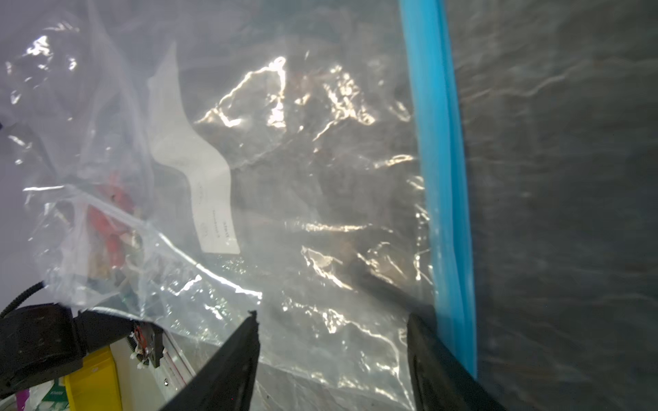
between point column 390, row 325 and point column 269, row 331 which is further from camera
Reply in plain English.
Of the two, point column 390, row 325 and point column 269, row 331, the farther is point column 269, row 331.

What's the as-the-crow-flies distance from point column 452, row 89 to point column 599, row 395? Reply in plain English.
Going straight from point column 452, row 89 to point column 599, row 395 covers 0.09 m.

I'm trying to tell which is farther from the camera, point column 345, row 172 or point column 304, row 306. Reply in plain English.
For point column 345, row 172 versus point column 304, row 306, the deeper object is point column 304, row 306.

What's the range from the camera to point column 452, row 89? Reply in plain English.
The estimated depth of point column 452, row 89 from the camera is 0.08 m.

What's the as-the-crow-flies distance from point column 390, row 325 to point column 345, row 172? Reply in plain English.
The Euclidean distance from point column 390, row 325 to point column 345, row 172 measures 0.07 m.

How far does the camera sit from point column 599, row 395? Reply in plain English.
Seen from the camera, point column 599, row 395 lies at a depth of 0.07 m.

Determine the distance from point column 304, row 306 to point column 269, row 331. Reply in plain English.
The vector from point column 304, row 306 to point column 269, row 331 has a length of 0.05 m.

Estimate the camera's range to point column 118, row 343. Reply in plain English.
The photo places point column 118, row 343 at a depth of 0.55 m.

